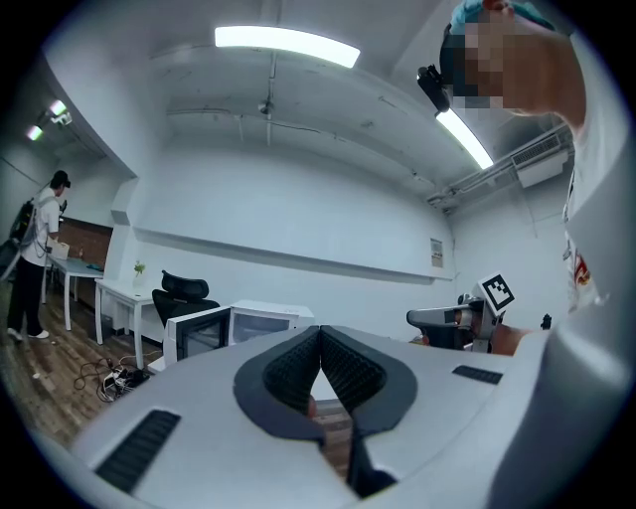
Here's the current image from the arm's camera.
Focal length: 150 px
In the real scene, the microwave @ column 263, row 323 and the surface at column 304, row 275 are separated by 0.99 m, point to point.
The range from the camera to the microwave @ column 263, row 323 is 0.90 m.
The segment joining the surface at column 339, row 166 and the surface at column 409, row 306 has a length of 2.56 m.
As far as I can tell, the surface at column 296, row 281 is 1.82 m from the camera.
The distance from the camera to the surface at column 422, row 135 is 1.56 m.
Between the surface at column 339, row 166 and the surface at column 304, row 275, the one that comes first in depth is the surface at column 304, row 275.
The estimated depth of the surface at column 340, row 211 from the camera is 2.00 m.
